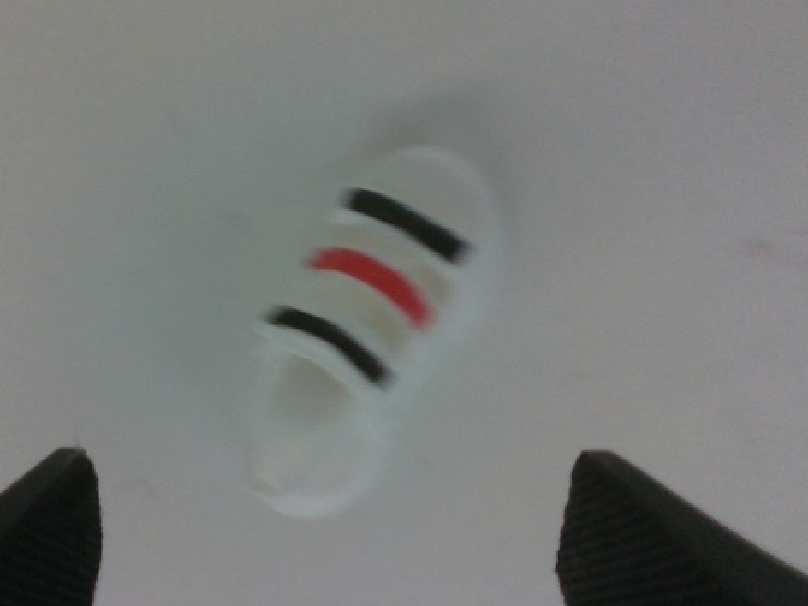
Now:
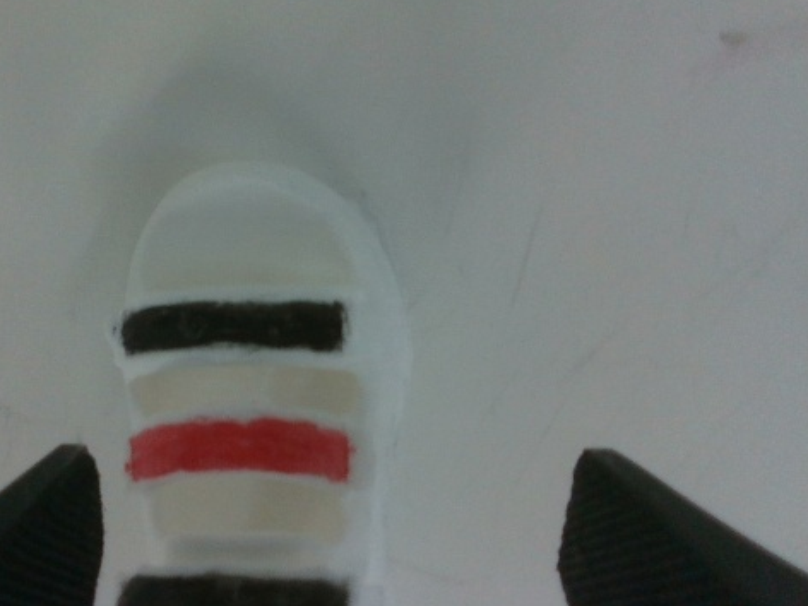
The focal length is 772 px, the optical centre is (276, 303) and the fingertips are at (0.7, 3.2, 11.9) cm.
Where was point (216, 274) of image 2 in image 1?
[412, 197]
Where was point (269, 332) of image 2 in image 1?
[423, 235]
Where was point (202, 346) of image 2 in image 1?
[386, 222]
